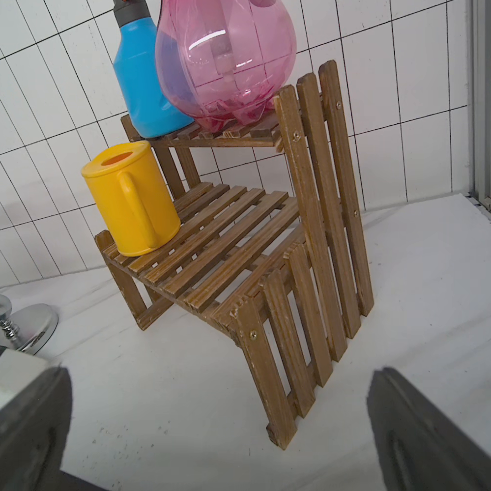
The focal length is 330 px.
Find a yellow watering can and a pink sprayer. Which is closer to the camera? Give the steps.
Yellow watering can: at (121, 174), depth ≈ 38.8 cm
Pink sprayer: at (225, 41), depth ≈ 29.3 cm
Comparison: 29.3 < 38.8
Closer to the camera: pink sprayer
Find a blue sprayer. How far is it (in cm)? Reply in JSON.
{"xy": [157, 117], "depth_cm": 41.3}
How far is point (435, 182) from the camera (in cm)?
62.6
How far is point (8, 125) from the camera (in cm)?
71.0
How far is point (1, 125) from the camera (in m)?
0.71
